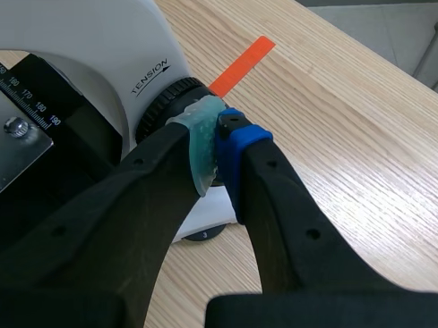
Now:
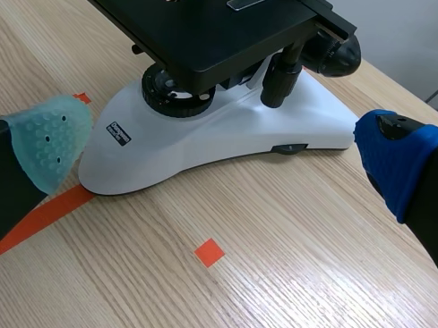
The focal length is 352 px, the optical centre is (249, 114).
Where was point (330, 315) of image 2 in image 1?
out of view
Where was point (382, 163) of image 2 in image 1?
on the gripper
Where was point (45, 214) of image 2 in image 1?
out of view
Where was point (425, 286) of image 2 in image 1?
out of view
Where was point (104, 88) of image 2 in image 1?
out of view
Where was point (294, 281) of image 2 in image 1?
out of view
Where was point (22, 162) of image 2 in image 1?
on the gripper
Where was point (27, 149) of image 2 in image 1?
on the gripper
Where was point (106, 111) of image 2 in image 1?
out of view
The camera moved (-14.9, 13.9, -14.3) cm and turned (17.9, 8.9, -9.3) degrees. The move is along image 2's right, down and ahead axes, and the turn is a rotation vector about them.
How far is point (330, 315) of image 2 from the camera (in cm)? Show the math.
Same point in image 1: out of view, so can't triangulate
Estimated depth ≈ 29.8 cm
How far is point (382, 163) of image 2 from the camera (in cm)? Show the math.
Same point in image 1: it moves with the camera, so can't triangulate
Estimated depth ≈ 10.4 cm
